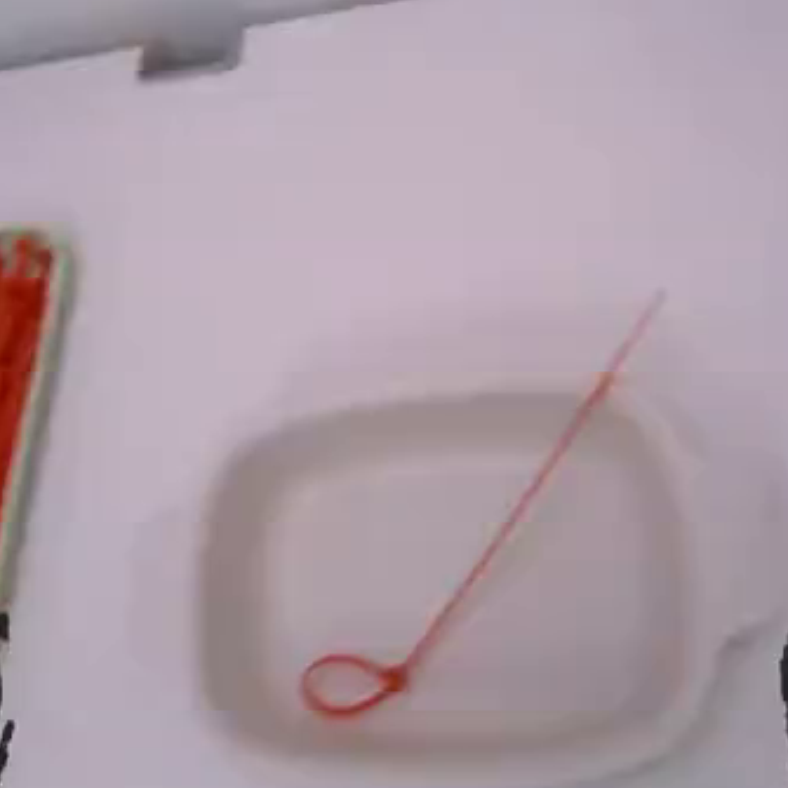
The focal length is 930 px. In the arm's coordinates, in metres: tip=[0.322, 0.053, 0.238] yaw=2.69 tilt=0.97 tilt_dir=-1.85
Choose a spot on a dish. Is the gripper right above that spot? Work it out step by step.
Dish: pixel (212, 603)
Spot straight below the gripper: (582, 752)
Error right in the image ≈ -0.136 m
Error up in the image ≈ 0.056 m
Image right, in the arm's axes = (cos(yaw), sin(yaw)) = (cos(2.69), sin(2.69)) = (-0.900, 0.436)
Image up, in the arm's axes = (-sin(yaw), cos(yaw)) = (-0.436, -0.900)
Move = error right × image right + error up × image up = -0.136 × (-0.900, 0.436) + 0.056 × (-0.436, -0.900) = (0.098, -0.110) m
Target = tip + move = (0.322, 0.053) + (0.098, -0.110) = (0.420, -0.057) m
Distance to move = √(0.098² + (-0.110)²) = 0.147 m
Lined up (within 0.02 m)? 0.147 ≥ 0.02, so no
